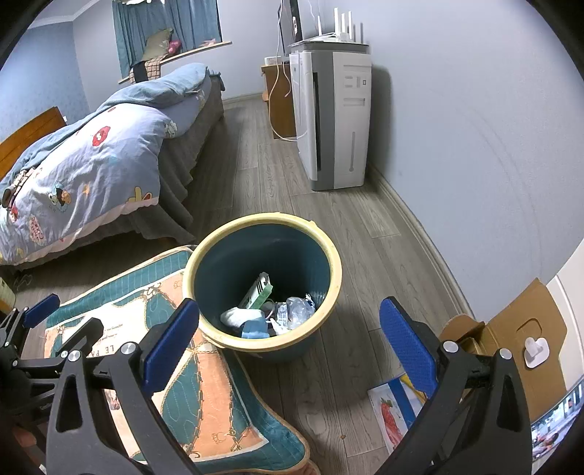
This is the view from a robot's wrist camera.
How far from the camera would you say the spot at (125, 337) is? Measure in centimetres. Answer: approx. 30.0 centimetres
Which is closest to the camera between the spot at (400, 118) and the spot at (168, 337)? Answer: the spot at (168, 337)
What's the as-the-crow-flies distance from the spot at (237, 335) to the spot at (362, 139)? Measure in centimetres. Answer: approx. 77.7 centimetres
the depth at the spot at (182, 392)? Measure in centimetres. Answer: approx. 24.0 centimetres
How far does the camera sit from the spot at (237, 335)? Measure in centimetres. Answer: approx. 39.5 centimetres
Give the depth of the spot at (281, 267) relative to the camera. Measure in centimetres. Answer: approx. 50.0 centimetres
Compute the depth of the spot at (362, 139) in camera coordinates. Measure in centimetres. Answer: approx. 76.8 centimetres
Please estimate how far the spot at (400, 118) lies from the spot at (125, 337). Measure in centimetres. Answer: approx. 92.6 centimetres
